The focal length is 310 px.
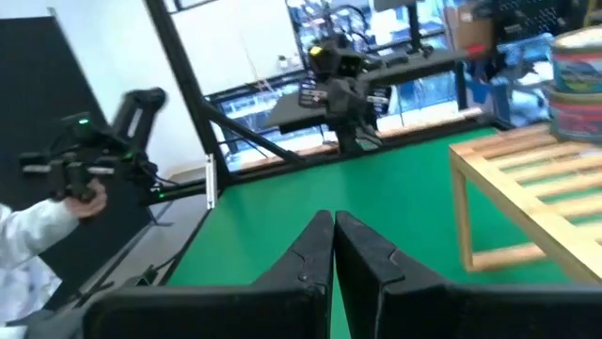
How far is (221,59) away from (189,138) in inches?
30.91

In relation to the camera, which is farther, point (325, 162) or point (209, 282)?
point (325, 162)

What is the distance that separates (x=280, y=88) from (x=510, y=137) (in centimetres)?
265.8

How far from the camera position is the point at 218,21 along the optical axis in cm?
265.8

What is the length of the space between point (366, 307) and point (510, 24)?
2.423 metres

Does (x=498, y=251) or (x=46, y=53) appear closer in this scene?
(x=498, y=251)

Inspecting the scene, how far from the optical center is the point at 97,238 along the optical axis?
7.002 feet

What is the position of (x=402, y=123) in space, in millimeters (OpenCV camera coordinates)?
(281, -135, 881)

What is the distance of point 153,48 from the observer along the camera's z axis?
2439mm

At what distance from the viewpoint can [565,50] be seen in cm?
25.7

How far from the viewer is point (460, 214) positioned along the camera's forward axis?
1.186 ft

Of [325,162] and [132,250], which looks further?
[132,250]

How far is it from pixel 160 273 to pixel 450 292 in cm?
60.3

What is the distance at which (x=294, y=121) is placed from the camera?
111.8cm

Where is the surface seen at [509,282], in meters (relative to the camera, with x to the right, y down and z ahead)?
(0.241, 0.133, 0.355)

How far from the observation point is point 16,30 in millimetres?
1734

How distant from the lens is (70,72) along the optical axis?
198.0 centimetres
